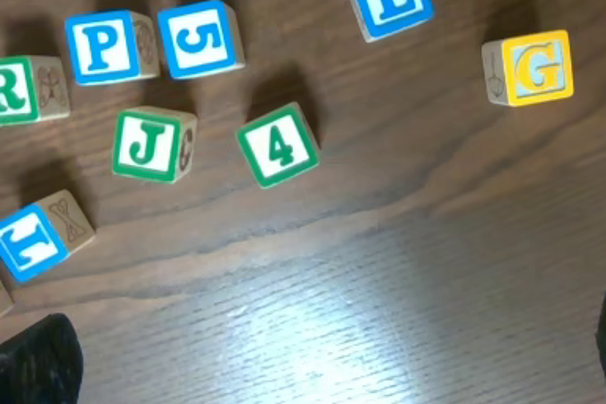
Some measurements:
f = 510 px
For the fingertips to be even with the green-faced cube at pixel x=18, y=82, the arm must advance 15.0 cm.
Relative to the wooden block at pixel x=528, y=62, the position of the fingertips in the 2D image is lower.
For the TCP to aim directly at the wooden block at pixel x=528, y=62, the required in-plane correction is 9.0 cm right and 1.5 cm up.
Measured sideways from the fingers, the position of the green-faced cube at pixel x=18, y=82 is 13.9 cm left.
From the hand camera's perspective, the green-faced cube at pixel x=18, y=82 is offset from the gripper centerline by 0.6 cm up.
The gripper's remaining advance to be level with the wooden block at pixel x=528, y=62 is 15.2 cm.
